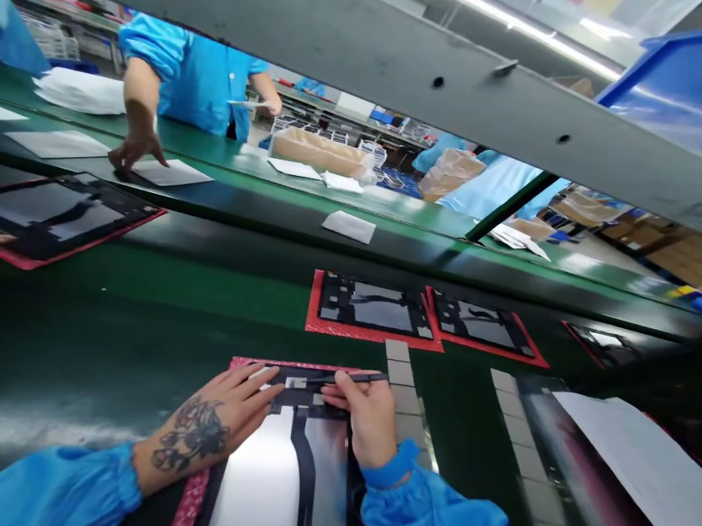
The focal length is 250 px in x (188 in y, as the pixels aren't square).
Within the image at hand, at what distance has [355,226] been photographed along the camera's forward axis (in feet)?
2.691

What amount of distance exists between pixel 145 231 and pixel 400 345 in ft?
1.920

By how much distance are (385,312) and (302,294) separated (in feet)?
0.612

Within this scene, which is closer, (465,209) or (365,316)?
(365,316)

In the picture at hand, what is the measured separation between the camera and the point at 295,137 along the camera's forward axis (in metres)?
1.408

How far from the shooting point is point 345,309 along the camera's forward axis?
517mm

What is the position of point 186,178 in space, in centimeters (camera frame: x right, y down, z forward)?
(-47.1, -32.3, 68.7)

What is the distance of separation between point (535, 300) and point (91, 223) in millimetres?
1305

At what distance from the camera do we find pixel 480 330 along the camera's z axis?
25.50 inches

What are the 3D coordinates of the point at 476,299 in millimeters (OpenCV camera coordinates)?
(362, 140, 764)

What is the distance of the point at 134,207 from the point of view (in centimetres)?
52.2

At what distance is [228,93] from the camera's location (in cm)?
97.0

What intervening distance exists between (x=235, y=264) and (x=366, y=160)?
115.2 centimetres

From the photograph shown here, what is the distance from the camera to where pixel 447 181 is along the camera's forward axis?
137.54 inches

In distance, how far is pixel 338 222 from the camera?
792mm

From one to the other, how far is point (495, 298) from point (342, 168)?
99.4cm

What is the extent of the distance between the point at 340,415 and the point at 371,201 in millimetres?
986

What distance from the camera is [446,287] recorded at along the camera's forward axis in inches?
29.67

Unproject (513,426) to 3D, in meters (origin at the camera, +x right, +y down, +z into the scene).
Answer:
(0.275, 0.369, 0.462)
